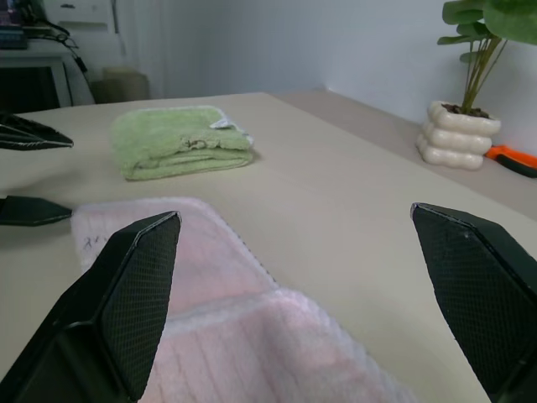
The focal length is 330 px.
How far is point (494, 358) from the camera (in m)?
0.065
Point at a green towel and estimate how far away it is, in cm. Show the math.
Pixel: (157, 143)
Edges: (113, 148), (242, 131)
Size in the image = √((242 - 113)² + (148 - 131)²) = 130 px
Physical size ≈ 15.8 cm
Distance from the camera = focal length · physical size / size in the image = 330 · 15.8 / 130 = 40.1 cm
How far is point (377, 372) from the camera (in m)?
0.197
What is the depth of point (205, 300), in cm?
23.5
